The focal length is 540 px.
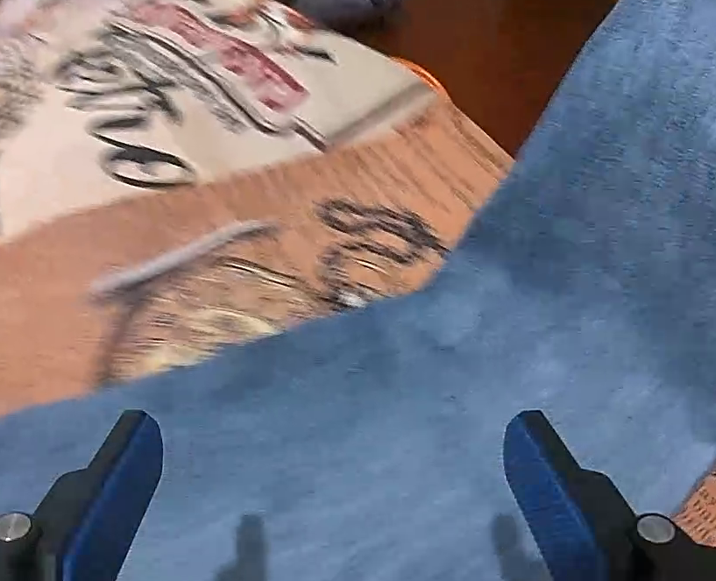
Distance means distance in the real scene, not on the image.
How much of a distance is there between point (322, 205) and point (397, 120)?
0.11 metres

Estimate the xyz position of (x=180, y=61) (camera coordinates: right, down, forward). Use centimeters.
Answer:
(-14.5, -19.0, 40.0)

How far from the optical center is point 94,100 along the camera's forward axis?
0.37 metres

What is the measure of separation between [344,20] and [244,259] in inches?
53.82

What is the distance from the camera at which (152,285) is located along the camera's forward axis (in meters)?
0.29

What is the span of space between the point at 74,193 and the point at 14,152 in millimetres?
78

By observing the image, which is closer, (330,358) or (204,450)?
(204,450)

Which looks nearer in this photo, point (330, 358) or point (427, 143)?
point (330, 358)

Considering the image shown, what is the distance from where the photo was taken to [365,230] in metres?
0.34

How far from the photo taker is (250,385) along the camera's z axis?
206 millimetres

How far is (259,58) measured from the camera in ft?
1.36

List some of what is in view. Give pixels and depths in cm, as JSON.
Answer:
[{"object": "bed", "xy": [172, 170], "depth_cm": 34.5}]

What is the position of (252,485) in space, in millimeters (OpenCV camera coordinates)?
(-37, 69, 179)

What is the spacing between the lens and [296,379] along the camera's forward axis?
213 millimetres

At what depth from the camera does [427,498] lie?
0.19m

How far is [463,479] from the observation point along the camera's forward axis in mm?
193

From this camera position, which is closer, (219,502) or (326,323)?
(219,502)

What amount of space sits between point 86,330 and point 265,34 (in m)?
0.32
